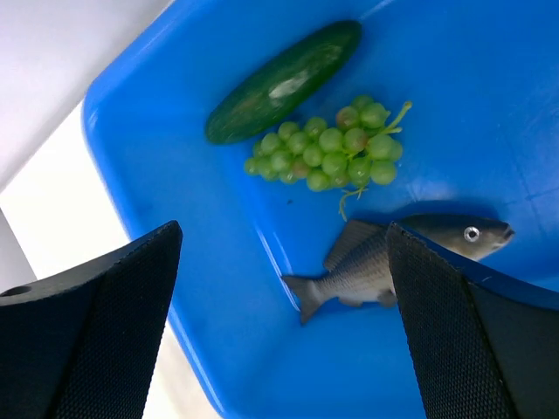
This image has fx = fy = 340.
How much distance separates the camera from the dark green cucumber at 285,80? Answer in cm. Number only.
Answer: 27.2
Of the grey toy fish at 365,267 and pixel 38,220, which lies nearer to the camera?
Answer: grey toy fish at 365,267
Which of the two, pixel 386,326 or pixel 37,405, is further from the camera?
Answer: pixel 386,326
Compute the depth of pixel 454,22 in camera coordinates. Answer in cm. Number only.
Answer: 24.7
